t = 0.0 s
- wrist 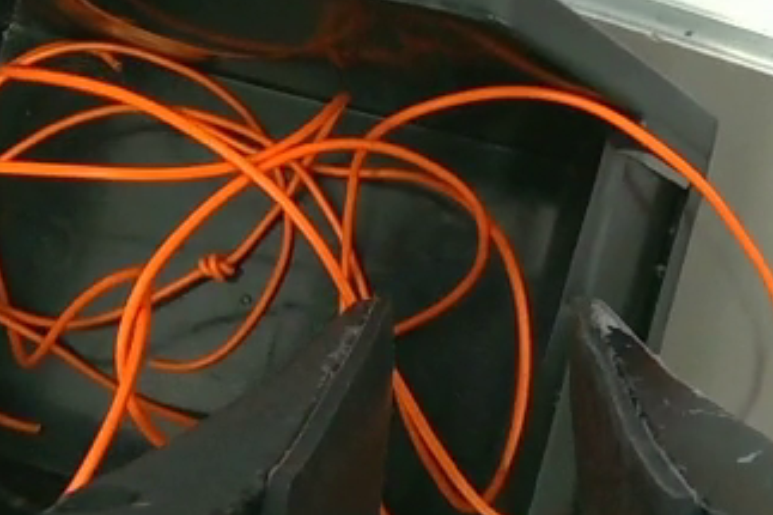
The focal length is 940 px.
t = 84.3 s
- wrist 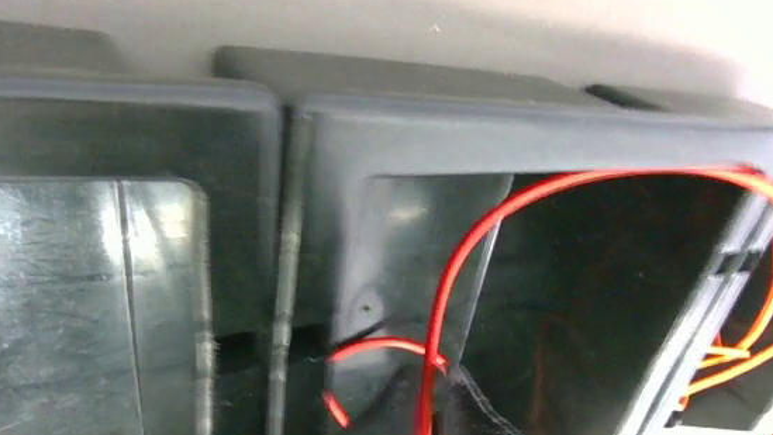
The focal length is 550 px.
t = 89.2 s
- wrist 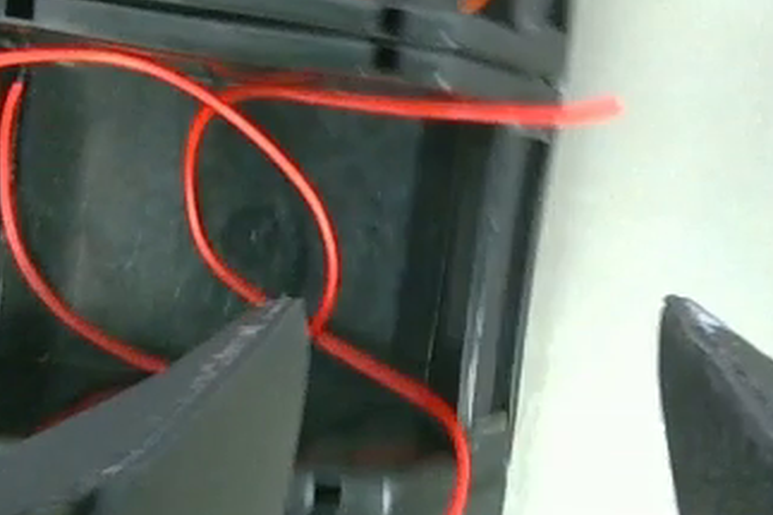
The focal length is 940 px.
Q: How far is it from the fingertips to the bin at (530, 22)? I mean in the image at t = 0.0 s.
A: ~0.048 metres
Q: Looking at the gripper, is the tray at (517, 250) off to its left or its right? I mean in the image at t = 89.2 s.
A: Right
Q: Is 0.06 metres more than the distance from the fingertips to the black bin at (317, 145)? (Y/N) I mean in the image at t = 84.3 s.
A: N
